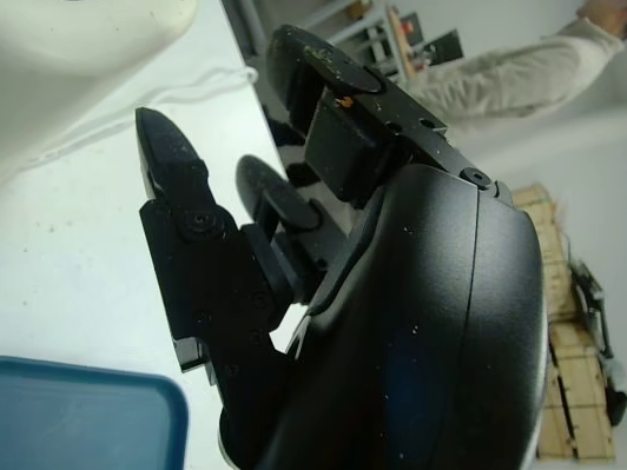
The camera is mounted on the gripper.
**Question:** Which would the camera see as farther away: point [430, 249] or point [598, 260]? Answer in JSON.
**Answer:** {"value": "point [598, 260]"}

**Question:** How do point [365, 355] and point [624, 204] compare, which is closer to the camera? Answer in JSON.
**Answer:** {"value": "point [365, 355]"}

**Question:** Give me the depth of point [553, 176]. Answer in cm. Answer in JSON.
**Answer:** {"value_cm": 308.4}

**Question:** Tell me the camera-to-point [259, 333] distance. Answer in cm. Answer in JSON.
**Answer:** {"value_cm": 7.2}

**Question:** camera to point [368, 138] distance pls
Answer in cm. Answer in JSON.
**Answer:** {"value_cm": 9.2}

